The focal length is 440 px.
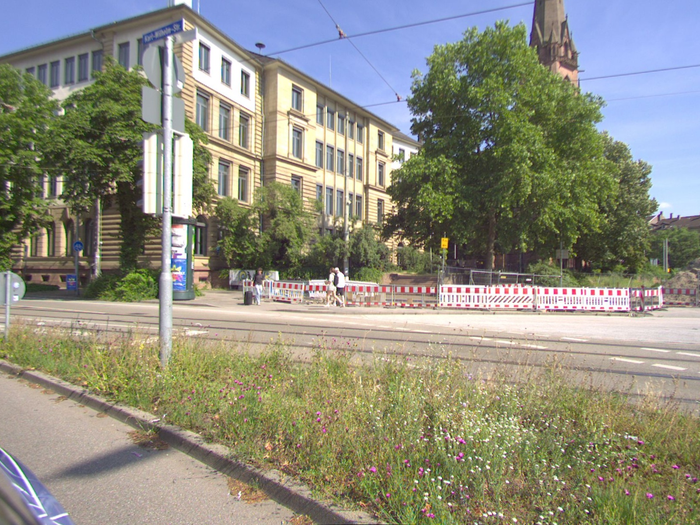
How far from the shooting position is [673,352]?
830 centimetres

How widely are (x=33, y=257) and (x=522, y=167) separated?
39639 mm

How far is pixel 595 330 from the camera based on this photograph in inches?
478

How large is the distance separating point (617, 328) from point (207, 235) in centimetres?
2841

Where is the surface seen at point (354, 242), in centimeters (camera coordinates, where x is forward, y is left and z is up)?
(2782, -28, 123)

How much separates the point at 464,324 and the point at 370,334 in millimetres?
4048

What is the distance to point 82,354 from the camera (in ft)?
24.1

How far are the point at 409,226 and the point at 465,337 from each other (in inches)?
1010

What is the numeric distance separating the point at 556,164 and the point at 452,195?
406 inches

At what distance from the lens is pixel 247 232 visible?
32804 millimetres

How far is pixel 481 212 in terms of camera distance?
3334 cm

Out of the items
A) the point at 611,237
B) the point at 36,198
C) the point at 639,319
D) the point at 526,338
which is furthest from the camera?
the point at 611,237

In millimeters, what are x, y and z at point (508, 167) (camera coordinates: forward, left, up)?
(30496, -11276, 6562)

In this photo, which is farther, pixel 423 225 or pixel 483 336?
pixel 423 225

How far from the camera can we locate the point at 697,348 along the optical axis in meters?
8.53

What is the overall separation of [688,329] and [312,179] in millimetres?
34289

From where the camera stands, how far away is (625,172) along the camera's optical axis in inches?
1473

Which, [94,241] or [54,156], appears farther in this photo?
[94,241]

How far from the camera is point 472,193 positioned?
3238 cm

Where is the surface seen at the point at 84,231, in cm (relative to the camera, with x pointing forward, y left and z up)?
(3563, 2102, 238)

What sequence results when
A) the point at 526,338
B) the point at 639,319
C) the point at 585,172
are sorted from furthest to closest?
the point at 585,172
the point at 639,319
the point at 526,338

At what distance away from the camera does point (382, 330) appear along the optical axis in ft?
37.9
